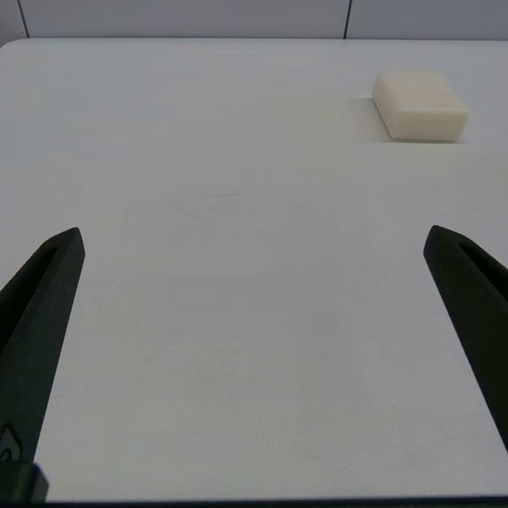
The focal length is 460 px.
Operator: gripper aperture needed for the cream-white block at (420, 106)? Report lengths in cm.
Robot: 7.6 cm
